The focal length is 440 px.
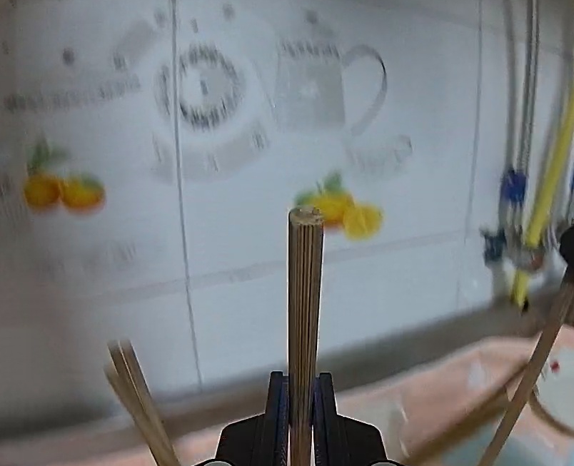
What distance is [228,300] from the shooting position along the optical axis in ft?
1.289

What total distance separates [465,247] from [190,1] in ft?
1.334

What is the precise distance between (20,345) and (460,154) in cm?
48.1

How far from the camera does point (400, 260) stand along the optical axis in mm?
466

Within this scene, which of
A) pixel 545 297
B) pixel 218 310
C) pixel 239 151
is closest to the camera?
pixel 239 151

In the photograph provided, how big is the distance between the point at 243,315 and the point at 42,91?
264mm

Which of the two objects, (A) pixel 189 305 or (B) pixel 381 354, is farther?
(B) pixel 381 354

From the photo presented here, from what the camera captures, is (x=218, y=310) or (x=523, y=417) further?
(x=523, y=417)

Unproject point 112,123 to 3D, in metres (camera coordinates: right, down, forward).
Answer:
(-0.132, -0.085, 0.309)

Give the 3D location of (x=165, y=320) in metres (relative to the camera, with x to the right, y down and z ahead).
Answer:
(-0.107, 0.076, 0.372)

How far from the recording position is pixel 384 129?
410 mm

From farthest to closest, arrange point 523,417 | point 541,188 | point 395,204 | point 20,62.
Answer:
point 541,188
point 523,417
point 395,204
point 20,62

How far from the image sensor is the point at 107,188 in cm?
32.1

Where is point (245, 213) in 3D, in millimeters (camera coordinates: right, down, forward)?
(-36, -17, 376)

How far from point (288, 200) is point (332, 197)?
0.147 feet

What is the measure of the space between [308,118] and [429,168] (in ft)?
0.503

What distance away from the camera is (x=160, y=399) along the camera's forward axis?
386mm

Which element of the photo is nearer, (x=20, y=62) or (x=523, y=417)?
(x=20, y=62)

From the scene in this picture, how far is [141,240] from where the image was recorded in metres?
0.344

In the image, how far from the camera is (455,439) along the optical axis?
0.923 ft

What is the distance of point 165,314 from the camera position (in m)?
0.370

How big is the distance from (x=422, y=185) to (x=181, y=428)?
34.4 centimetres

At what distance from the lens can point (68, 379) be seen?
345mm
